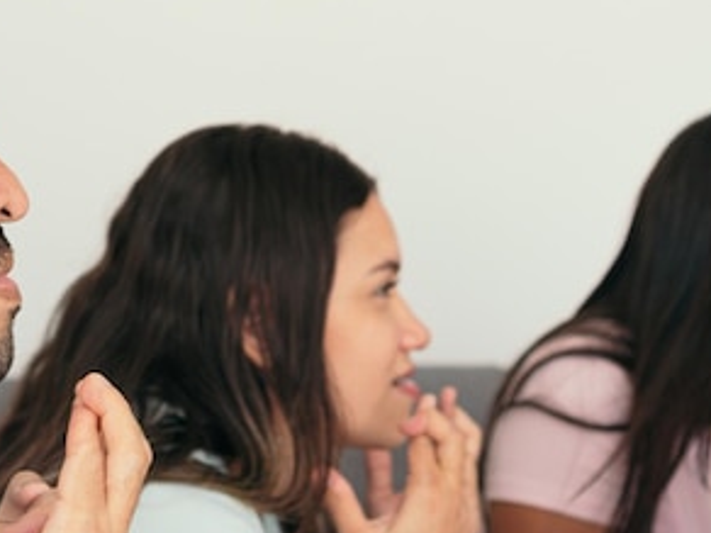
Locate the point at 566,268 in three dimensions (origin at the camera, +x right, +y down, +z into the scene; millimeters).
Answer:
(307, 3, 3041)

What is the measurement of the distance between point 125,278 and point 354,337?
0.72 feet

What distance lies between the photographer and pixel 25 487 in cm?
134

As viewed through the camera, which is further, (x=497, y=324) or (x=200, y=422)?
(x=497, y=324)

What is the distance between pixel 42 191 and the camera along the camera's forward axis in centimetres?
279

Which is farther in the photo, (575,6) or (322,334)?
(575,6)

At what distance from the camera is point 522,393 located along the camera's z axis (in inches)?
89.6

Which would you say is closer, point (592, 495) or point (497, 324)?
point (592, 495)

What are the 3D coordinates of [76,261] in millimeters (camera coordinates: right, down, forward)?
(-376, -6, 2798)

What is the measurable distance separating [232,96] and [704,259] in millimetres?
845

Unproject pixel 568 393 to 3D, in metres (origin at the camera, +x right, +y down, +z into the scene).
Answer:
(0.23, 0.14, 2.25)

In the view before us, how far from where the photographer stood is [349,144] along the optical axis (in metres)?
2.91

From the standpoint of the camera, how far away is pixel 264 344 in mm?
1854

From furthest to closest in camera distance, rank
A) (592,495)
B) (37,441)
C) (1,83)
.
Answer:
1. (1,83)
2. (592,495)
3. (37,441)

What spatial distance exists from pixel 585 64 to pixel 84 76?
29.1 inches

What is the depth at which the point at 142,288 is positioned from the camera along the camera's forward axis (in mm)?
1874

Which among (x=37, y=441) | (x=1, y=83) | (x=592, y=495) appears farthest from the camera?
(x=1, y=83)

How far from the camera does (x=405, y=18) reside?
293 cm

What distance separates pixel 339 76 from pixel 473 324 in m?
0.41

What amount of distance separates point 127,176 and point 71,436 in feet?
5.33

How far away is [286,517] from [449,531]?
0.49 feet

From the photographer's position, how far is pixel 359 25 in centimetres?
291

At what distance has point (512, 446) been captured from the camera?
224 centimetres
